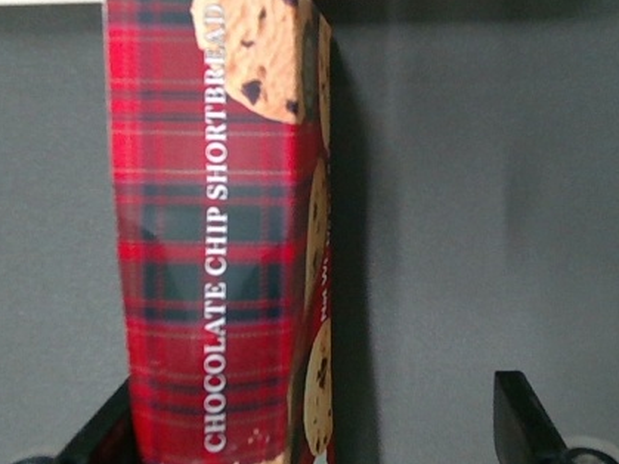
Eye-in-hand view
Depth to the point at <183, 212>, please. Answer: Maybe 12.0 centimeters.
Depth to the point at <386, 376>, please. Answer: Maybe 21.6 centimeters.
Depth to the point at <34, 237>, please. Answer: Maybe 21.3 centimeters.
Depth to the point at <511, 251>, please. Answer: Maybe 20.4 centimeters.
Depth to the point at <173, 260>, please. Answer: Maybe 12.1 centimeters.
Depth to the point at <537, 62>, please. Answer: Maybe 19.1 centimeters.
